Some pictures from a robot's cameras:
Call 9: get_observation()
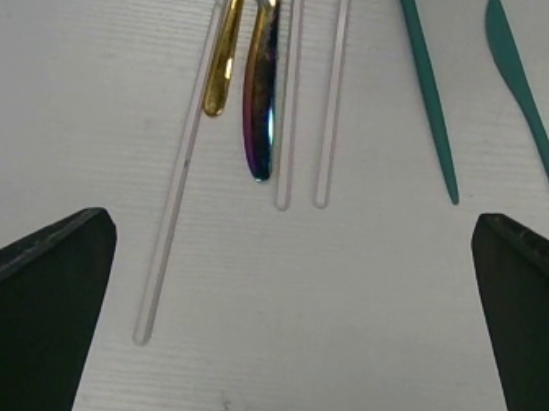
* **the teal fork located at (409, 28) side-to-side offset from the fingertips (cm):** right: 5.5
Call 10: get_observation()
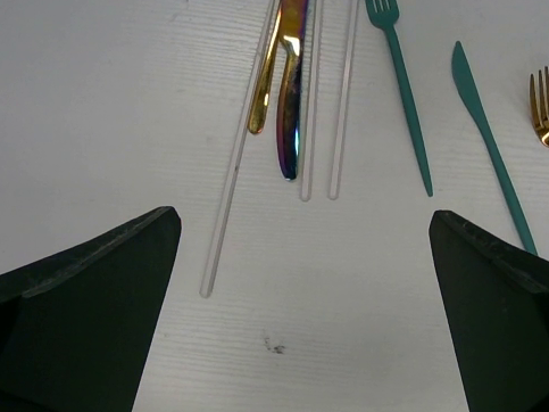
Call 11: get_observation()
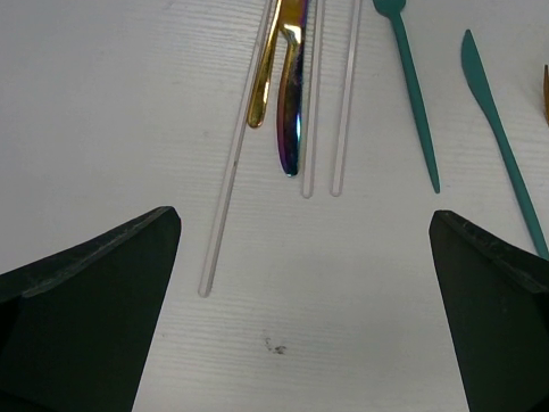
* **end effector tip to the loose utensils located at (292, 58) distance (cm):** 18.4
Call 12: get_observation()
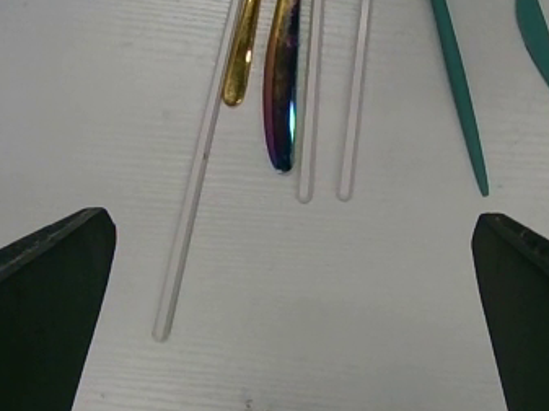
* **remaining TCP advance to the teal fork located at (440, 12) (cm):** 18.0
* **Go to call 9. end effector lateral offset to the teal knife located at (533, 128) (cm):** right: 12.3
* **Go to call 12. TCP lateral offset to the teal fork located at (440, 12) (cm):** right: 6.9
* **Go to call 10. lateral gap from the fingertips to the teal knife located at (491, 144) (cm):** right: 13.3
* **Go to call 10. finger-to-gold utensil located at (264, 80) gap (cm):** 19.7
